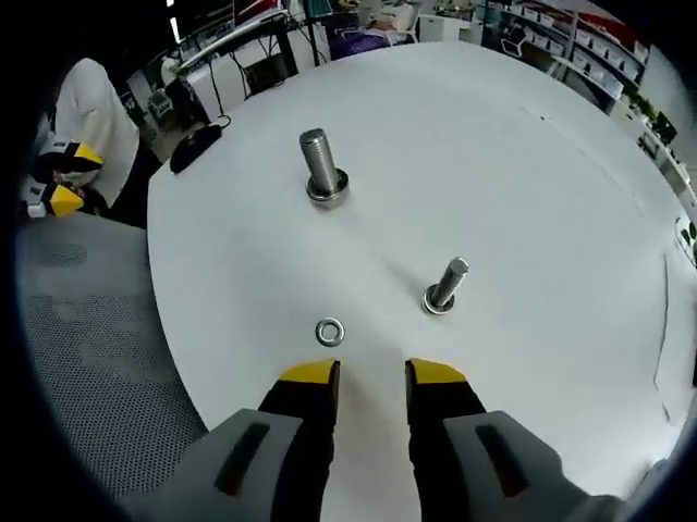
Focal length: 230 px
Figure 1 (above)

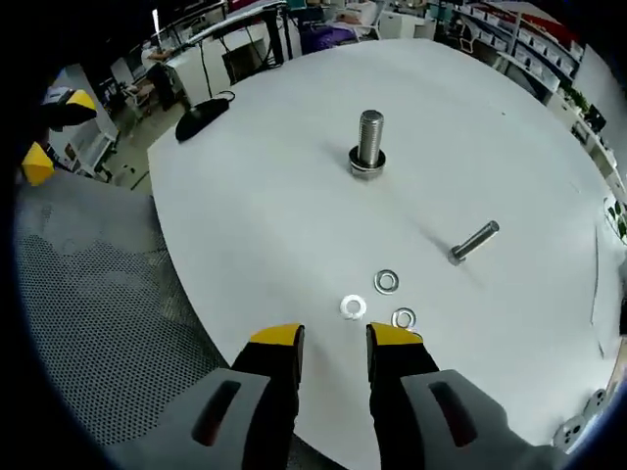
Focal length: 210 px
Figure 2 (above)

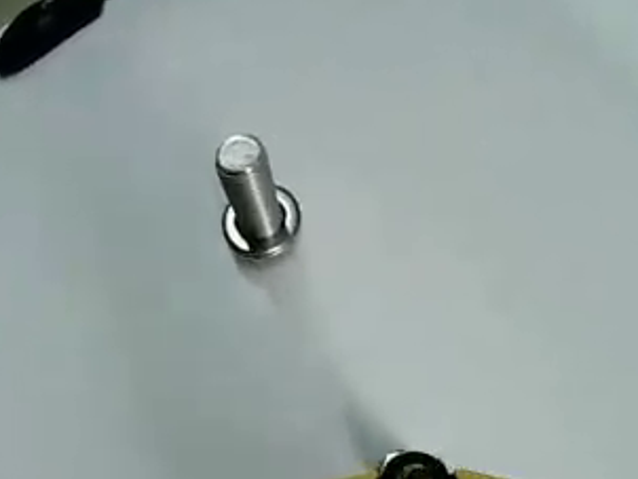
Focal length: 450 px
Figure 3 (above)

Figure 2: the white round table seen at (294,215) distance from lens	7.2 inches
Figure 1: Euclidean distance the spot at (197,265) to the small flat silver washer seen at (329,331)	5.9 inches
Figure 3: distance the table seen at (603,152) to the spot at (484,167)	3.3 inches
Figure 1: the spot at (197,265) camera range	7.1 inches
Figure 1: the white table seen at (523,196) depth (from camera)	6.9 inches
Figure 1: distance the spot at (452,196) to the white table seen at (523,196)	3.1 inches
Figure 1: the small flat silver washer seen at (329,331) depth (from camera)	5.7 inches
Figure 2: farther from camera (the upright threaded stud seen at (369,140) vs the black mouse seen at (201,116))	the black mouse
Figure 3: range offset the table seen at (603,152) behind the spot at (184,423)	2.1 inches
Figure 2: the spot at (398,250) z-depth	6.4 inches
